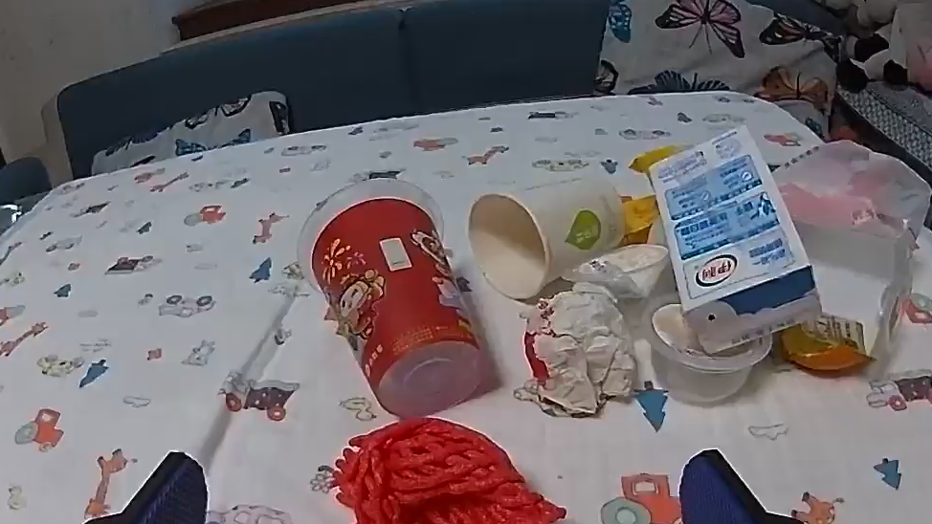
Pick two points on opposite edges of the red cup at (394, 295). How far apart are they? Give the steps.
Real span ≈ 7.0 cm
Edge pixels: (330, 319), (455, 273)
Span in the image = √((455 − 330)² + (319 − 273)²) = 133 px
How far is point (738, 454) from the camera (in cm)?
24.5
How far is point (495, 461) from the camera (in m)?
0.21
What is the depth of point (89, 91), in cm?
140.7
